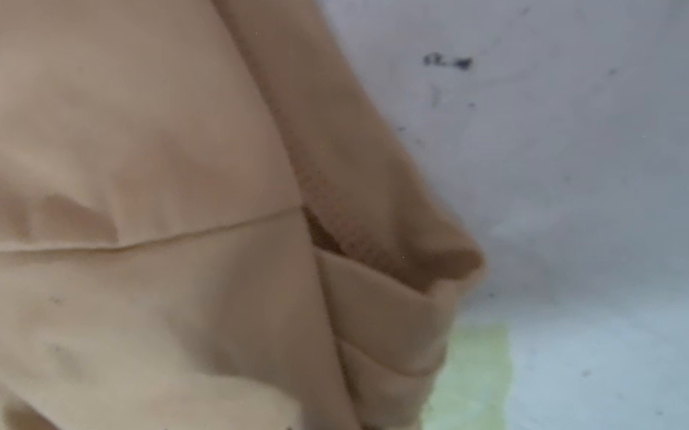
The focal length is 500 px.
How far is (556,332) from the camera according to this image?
117 millimetres

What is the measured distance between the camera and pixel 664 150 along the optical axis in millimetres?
103

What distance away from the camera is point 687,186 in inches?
4.14

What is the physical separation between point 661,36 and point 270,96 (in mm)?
67

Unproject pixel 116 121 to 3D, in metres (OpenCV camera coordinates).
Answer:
(-0.046, -0.018, 0.093)

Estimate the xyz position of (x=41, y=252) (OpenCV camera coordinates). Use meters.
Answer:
(-0.068, 0.008, 0.101)

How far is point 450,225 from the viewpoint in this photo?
0.11 metres

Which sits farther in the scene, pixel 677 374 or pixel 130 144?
pixel 677 374

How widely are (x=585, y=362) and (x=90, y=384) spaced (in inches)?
4.33

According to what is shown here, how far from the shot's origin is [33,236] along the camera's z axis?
10.0 cm

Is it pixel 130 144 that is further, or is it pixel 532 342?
pixel 532 342

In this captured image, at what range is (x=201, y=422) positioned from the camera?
0.390 ft

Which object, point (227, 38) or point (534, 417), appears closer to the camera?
point (227, 38)

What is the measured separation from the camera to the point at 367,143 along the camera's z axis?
0.339 ft

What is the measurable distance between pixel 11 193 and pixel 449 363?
0.344ft

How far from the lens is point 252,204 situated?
10.1 centimetres

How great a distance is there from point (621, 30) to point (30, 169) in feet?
0.38

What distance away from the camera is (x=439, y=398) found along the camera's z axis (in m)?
0.12

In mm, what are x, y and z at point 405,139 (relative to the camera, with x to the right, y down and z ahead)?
(11, -14, 104)

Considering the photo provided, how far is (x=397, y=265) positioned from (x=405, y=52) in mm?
41

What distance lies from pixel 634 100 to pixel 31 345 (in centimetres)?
13.4
